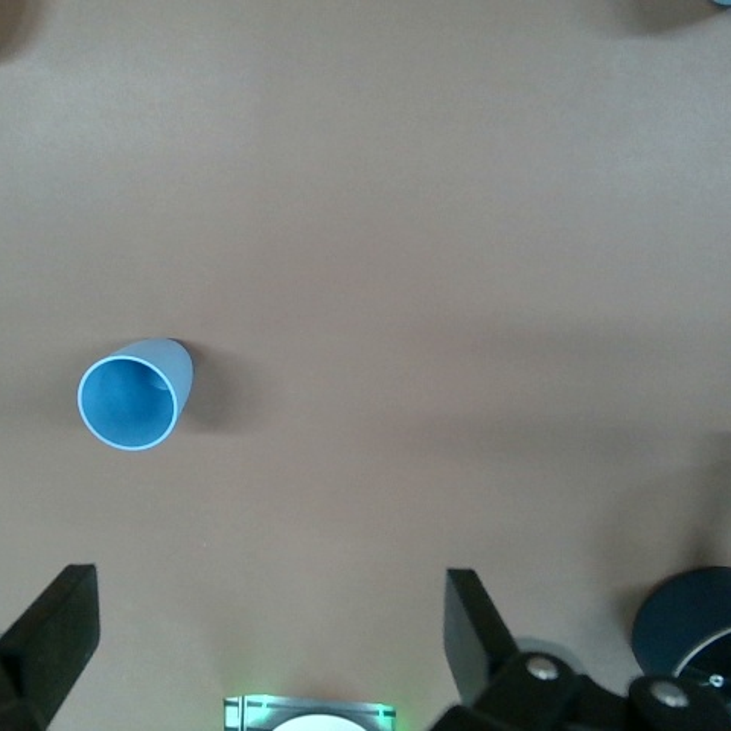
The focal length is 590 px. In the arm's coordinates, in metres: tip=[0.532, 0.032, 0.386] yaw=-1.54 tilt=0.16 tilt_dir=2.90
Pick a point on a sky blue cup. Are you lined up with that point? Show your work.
Sky blue cup: at (134, 392)
Spot straight below the gripper: (317, 320)
Error right in the picture ≈ -0.164 m
Error up in the picture ≈ -0.058 m
Picture right, in the arm's axes = (cos(yaw), sin(yaw)) = (cos(-1.54), sin(-1.54)) = (0.031, -1.000)
Picture up, in the arm's axes = (-sin(yaw), cos(yaw)) = (1.000, 0.031)
Move = error right × picture right + error up × picture up = -0.164 × (0.031, -1.000) + (-0.058) × (1.000, 0.031) = (-0.063, 0.162) m
New position = tip + move = (0.532, 0.032) + (-0.063, 0.162) = (0.469, 0.194) m
Length of the move = √((-0.063)² + 0.162²) = 0.174 m
Lined up (within 0.02 m)? 0.174 ≥ 0.02, so no
